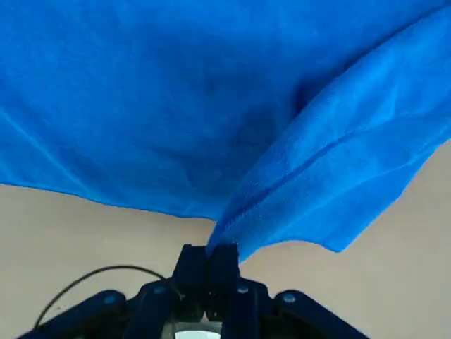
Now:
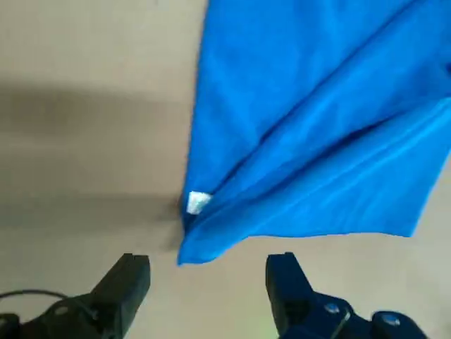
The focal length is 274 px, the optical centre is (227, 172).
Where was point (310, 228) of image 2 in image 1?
[118, 200]
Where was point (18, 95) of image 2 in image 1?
out of view
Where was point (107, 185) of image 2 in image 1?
out of view
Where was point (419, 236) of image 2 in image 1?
[300, 246]
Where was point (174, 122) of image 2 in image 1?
out of view
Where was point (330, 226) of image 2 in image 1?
[146, 203]
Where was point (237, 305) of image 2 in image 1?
[61, 255]
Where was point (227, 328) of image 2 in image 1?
[58, 273]
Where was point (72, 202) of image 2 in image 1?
out of view
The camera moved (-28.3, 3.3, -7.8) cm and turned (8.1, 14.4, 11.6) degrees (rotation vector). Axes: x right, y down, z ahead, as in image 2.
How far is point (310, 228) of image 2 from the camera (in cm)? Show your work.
In image 1: (118, 200)
Lens distortion: small
Without the rotation = (118, 200) rotated by (-8.1, -14.4, -11.6) degrees = (36, 281)
Shift in x = 36 - 310 = -274 px
Pixels from centre = 36 - 227 = -191 px
Depth = (focal length * move right - pixels from centre * move ahead) / shift = (274 * (-28.3) - (-191) * (-7.8)) / (-274) = (-7754.2 - 1489.8) / (-274) = -9244 / (-274) = 33.7 cm
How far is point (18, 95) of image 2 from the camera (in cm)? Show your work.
In image 1: out of view, so can't triangulate
Estimated depth: about 18.5 cm
